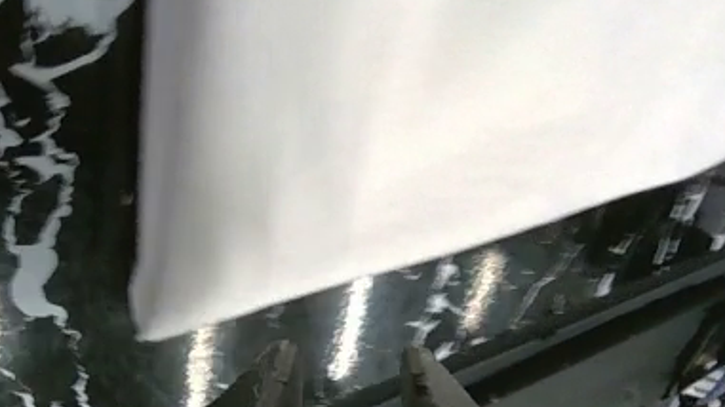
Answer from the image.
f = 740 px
Work out how far the white cloth seen at (448, 23) is from the camera's viewpoint. Reply in plain English.
Answer:
6.1 inches, roughly.
On which side, left or right, of the fingers is the white cloth seen at (448, 23)? Reply in plain English.
Answer:
Easy: right.
